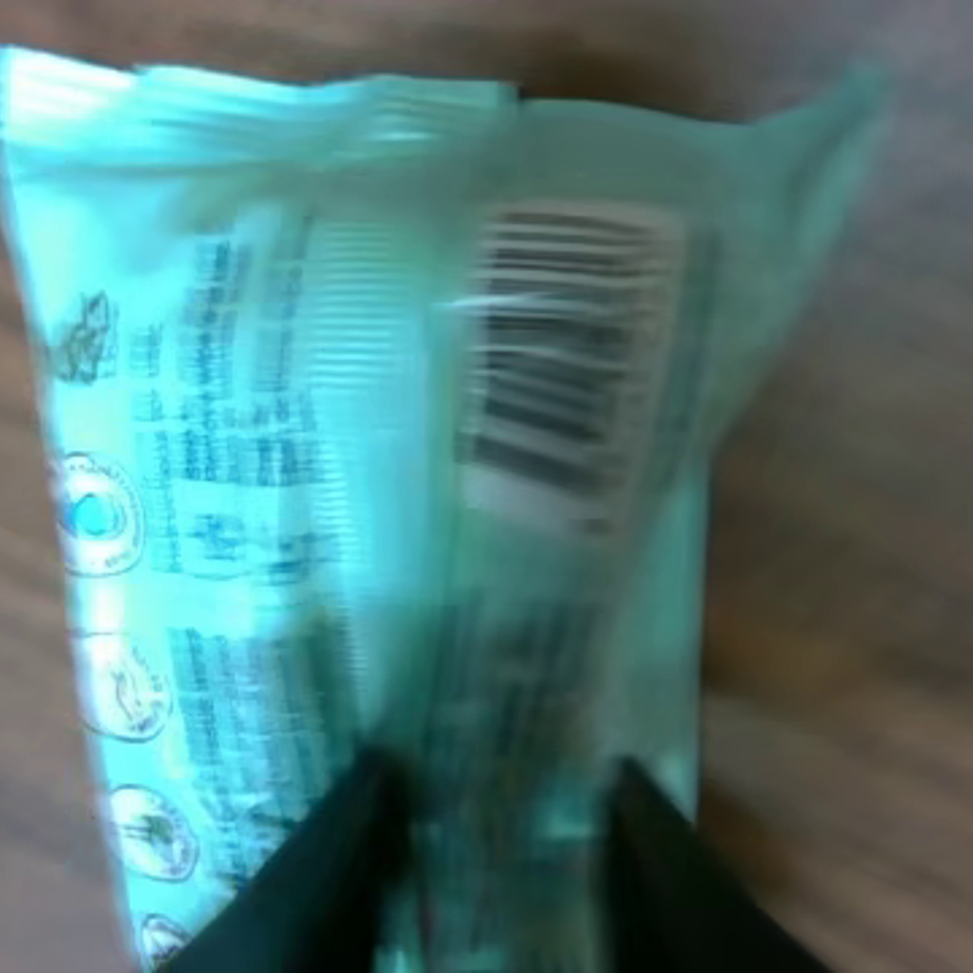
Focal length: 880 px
Going by the hand-eye camera, the hand must shift toward the long packet at (417,295) up.
In the gripper's forward direction, the gap from the tips to the long packet at (417,295) measures 0.9 cm.
The arm's lateral step to align the jaws with the long packet at (417,295) is 0.7 cm to the left.
